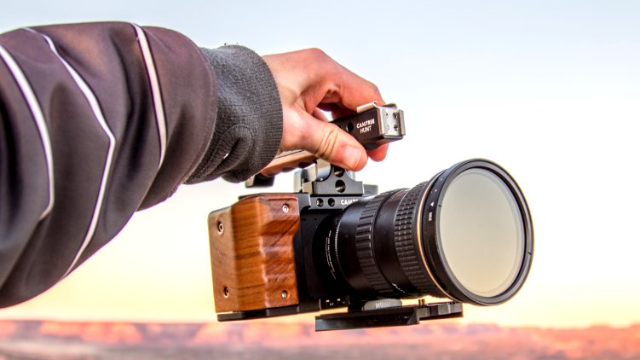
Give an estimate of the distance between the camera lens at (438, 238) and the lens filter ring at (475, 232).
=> Looks like 3.7 centimeters.
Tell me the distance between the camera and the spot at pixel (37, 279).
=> 59.2 centimeters from the camera.
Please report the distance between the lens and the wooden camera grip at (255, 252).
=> Roughly 81.2 centimeters from the viewpoint.
